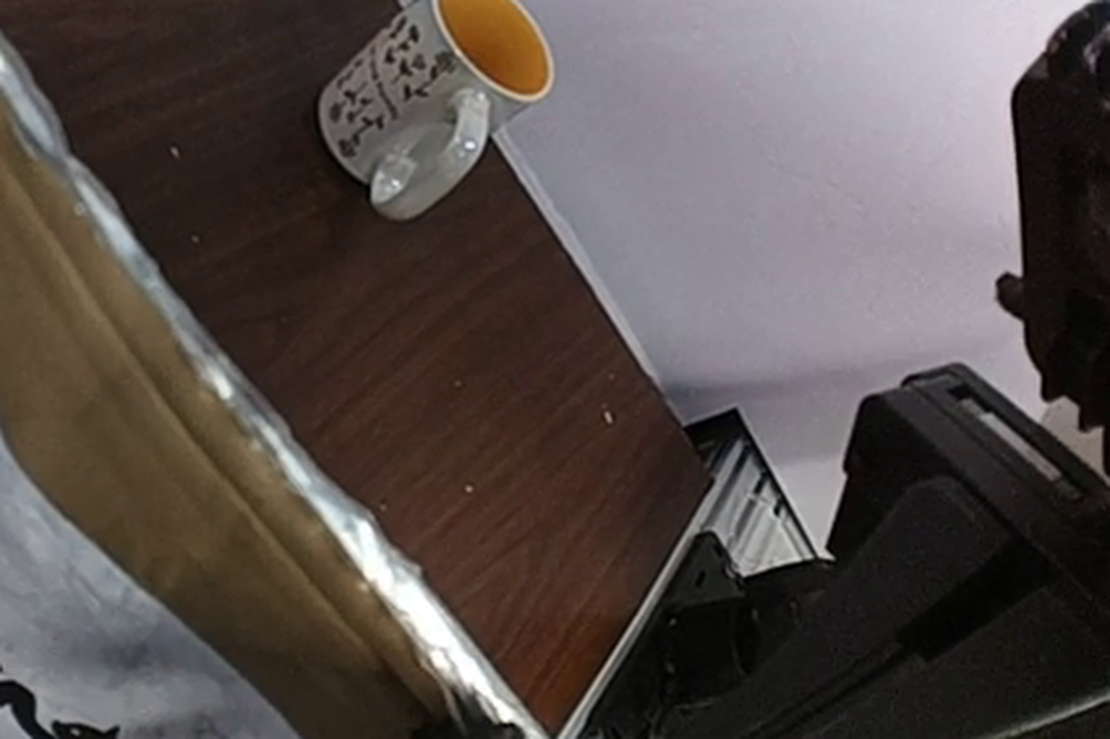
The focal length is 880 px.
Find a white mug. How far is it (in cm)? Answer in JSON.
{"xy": [408, 118], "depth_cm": 47.0}
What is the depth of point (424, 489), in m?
0.474
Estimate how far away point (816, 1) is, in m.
0.527
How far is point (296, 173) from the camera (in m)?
0.498
